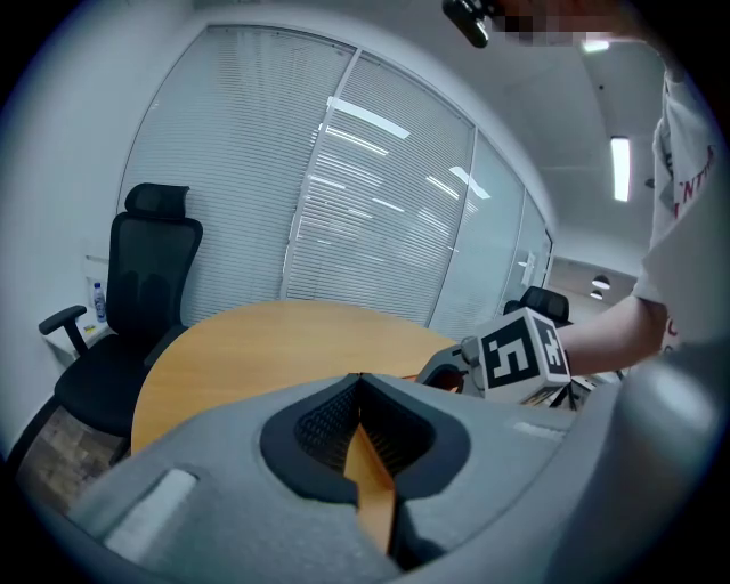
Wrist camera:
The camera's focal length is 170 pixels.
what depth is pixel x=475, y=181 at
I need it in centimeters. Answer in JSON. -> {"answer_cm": 119.8}
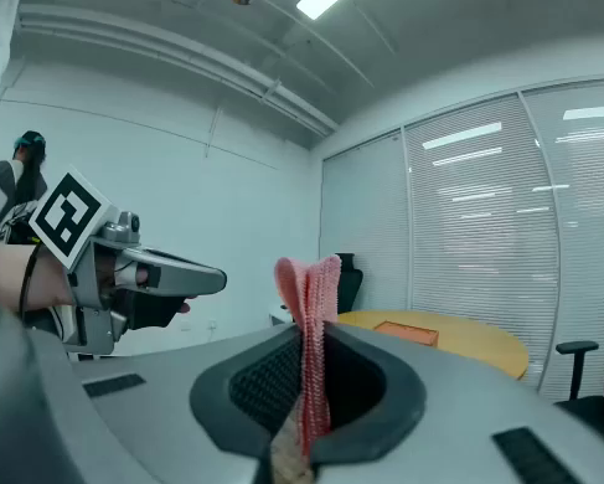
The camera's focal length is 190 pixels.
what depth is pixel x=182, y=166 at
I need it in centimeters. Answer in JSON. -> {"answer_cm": 167.1}
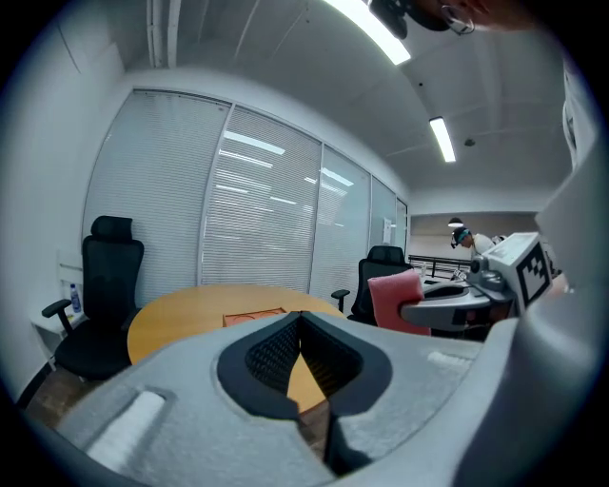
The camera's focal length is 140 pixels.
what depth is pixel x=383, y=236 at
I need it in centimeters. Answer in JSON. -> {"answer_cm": 263.1}
